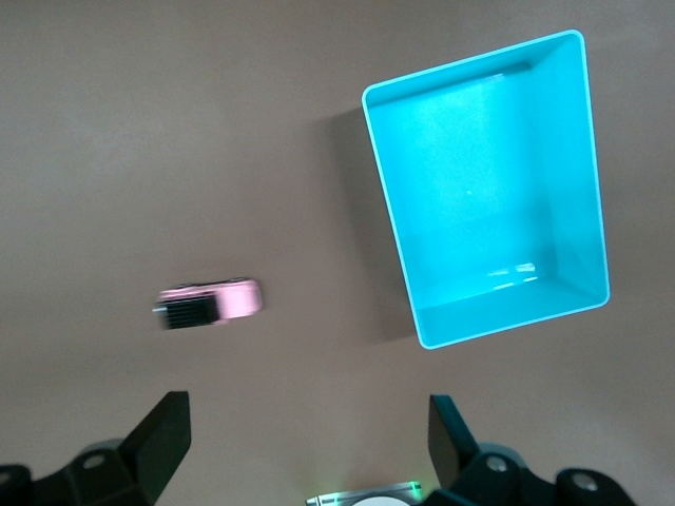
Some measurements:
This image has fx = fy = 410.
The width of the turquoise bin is 25.1 centimetres.
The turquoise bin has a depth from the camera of 54.8 centimetres.
